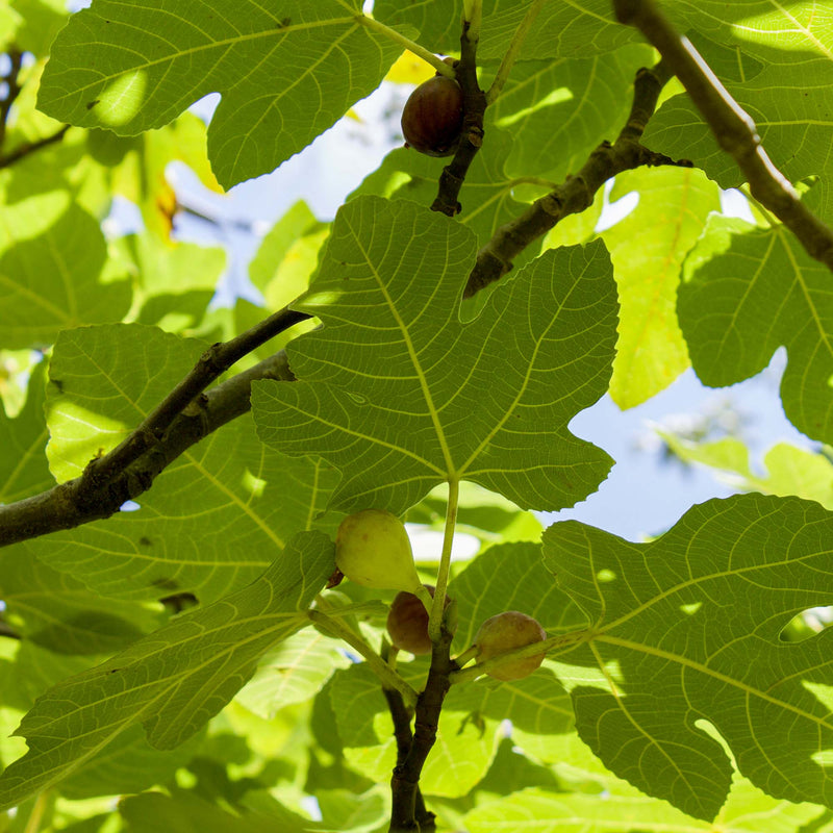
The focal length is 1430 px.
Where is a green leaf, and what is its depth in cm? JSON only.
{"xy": [443, 367], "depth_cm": 67.4}
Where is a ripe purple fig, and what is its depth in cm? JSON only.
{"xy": [433, 117], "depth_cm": 73.4}
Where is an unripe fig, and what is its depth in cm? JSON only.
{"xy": [376, 551], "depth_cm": 66.6}
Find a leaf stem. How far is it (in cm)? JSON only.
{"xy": [445, 561], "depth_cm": 67.5}
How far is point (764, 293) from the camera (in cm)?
101.2
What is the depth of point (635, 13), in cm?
51.0
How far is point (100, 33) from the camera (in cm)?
74.5
